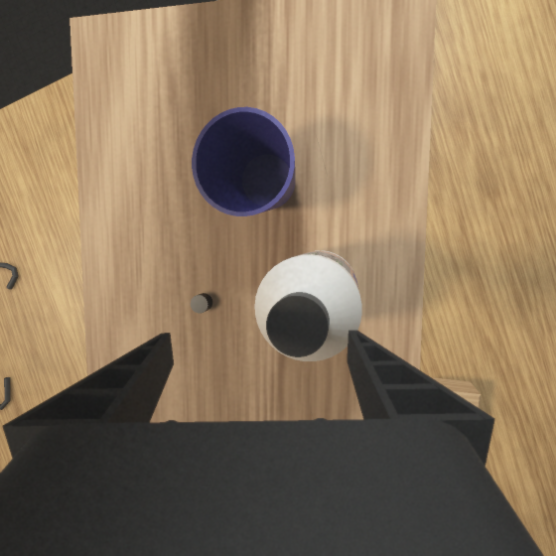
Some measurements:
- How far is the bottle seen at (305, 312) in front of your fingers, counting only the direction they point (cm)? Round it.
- around 3 cm
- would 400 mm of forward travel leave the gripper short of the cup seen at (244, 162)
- no
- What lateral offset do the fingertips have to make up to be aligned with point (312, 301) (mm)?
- right by 23 mm
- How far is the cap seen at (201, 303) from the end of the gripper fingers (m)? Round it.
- around 0.20 m
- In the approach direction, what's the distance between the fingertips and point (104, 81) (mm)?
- around 252 mm
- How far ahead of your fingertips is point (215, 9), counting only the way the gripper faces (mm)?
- around 244 mm
